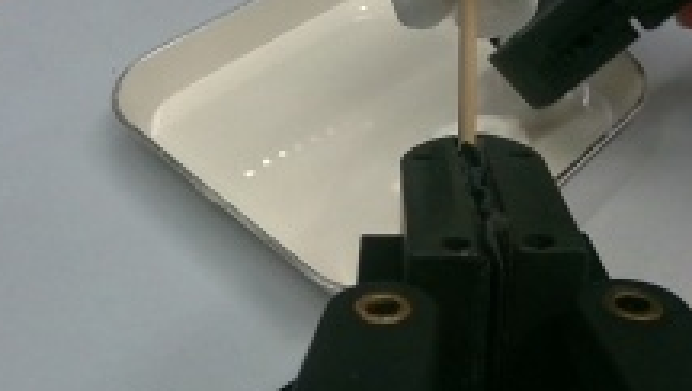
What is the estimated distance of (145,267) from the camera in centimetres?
21.9

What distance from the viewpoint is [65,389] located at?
193 millimetres

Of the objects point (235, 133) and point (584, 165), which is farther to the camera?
point (235, 133)

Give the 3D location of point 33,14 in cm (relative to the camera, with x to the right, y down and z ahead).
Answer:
(-14.1, -8.3, 32.5)

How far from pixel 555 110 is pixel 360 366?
210mm

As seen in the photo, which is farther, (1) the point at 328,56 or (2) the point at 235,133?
(1) the point at 328,56

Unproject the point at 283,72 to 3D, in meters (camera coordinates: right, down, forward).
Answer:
(-0.024, -0.050, 0.281)

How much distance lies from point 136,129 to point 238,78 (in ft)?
0.190

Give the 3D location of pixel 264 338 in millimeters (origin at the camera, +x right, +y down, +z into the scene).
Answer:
(-22, 40, 199)

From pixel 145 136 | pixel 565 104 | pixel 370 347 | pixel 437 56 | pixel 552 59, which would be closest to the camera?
pixel 370 347

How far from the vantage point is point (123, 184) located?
0.245 m

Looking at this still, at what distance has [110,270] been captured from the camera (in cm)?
22.0

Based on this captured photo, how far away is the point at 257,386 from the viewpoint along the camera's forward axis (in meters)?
0.189

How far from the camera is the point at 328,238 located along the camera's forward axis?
0.722ft

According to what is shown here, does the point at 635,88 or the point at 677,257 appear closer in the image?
the point at 677,257

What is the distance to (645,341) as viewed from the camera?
6.6cm

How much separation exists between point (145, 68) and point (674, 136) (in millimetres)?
196

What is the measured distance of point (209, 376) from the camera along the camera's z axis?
0.192m

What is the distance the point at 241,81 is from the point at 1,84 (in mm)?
98

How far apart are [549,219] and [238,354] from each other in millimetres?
132

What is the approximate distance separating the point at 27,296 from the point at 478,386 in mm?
172

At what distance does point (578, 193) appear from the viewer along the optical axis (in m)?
0.228

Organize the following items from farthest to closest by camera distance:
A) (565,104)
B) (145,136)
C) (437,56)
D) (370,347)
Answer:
(437,56)
(565,104)
(145,136)
(370,347)
